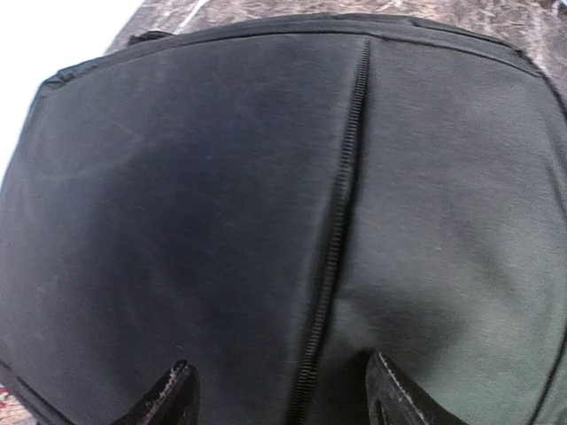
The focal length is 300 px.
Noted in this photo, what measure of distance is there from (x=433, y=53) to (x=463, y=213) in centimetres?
7.7

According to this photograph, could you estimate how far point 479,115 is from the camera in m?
0.10

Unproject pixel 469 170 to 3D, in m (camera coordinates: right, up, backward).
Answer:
(0.076, 0.017, -0.102)

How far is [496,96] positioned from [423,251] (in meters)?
0.08

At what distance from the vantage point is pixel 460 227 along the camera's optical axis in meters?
0.10

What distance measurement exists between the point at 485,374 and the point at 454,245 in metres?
0.05

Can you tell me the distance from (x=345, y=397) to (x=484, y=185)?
9.7cm

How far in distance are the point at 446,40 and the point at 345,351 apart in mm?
146

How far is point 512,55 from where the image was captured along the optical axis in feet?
0.34

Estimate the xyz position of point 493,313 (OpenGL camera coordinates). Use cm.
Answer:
(7.9, -3.6, -8.7)

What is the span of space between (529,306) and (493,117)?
7.8cm

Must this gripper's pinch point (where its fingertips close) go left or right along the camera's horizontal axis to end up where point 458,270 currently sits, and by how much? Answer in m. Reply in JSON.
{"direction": "right", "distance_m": 0.064}

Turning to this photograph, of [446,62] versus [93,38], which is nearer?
[446,62]

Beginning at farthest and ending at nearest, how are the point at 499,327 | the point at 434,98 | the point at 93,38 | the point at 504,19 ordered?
the point at 93,38 → the point at 504,19 → the point at 434,98 → the point at 499,327

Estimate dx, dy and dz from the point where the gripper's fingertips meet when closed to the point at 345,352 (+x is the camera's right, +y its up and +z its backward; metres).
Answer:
(0.023, 0.003, -0.010)

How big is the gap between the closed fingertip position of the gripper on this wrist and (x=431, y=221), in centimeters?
7.6

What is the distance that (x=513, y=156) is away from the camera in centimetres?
9.7

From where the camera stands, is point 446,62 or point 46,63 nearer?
point 446,62

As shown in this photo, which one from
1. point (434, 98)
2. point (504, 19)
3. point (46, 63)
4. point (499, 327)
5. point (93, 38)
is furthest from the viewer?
point (93, 38)

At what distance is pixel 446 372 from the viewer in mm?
88

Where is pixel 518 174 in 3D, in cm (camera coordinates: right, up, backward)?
(9.8, 1.6, -9.5)

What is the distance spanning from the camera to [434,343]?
0.302ft

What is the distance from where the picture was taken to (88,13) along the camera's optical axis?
0.980ft

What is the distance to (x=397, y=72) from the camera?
120mm

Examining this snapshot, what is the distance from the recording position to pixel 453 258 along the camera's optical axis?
0.318 feet

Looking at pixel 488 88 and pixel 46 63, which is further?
pixel 46 63
